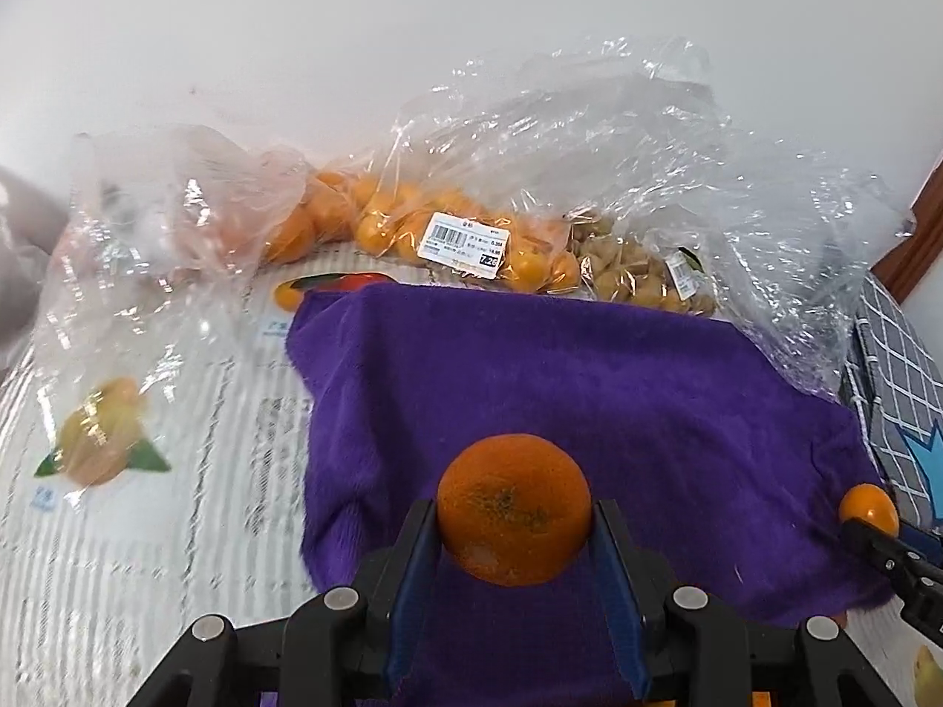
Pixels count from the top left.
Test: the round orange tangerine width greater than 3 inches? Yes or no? no
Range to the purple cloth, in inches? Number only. 10.5
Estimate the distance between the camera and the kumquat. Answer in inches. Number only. 7.1
